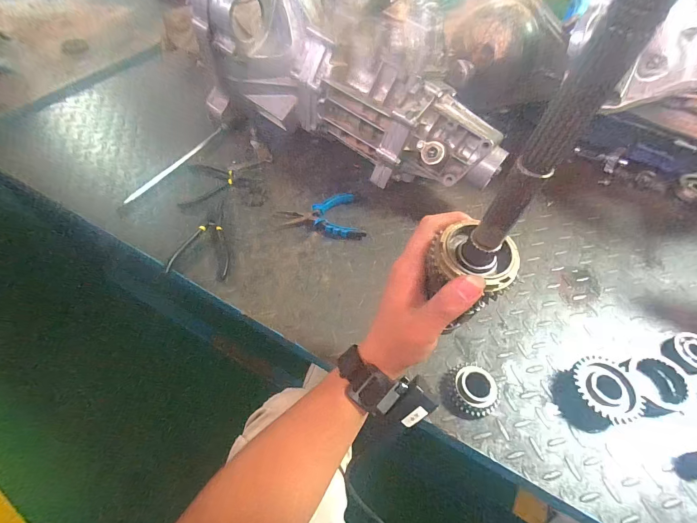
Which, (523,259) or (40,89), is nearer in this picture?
(523,259)

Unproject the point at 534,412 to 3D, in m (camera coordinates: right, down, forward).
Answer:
(0.234, 0.189, 0.406)

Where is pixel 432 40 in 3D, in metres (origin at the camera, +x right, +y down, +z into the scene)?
(0.128, -0.337, 0.492)

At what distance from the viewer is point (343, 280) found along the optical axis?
0.507 meters

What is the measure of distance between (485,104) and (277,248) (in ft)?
1.741

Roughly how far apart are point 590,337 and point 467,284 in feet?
1.220

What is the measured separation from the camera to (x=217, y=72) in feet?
1.851

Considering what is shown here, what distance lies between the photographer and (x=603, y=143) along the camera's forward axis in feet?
2.103

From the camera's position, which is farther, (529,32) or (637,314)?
(529,32)

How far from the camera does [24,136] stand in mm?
650

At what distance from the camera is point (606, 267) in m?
0.534

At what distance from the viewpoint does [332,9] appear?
521 mm

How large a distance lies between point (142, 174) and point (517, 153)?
774 millimetres

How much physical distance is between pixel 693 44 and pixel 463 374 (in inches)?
22.87

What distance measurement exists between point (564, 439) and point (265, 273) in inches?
17.88

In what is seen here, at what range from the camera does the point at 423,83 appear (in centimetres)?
48.7

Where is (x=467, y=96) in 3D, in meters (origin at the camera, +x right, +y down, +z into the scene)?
(0.251, -0.350, 0.686)

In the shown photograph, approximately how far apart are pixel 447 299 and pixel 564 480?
30.4 cm

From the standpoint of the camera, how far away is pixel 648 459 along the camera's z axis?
375mm

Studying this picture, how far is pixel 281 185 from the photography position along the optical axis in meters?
0.615

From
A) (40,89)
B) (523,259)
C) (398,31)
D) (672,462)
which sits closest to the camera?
(672,462)

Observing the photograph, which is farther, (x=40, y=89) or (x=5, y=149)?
(x=40, y=89)

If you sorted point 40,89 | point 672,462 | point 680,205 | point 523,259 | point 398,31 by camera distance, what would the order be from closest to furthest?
point 672,462 < point 398,31 < point 523,259 < point 680,205 < point 40,89
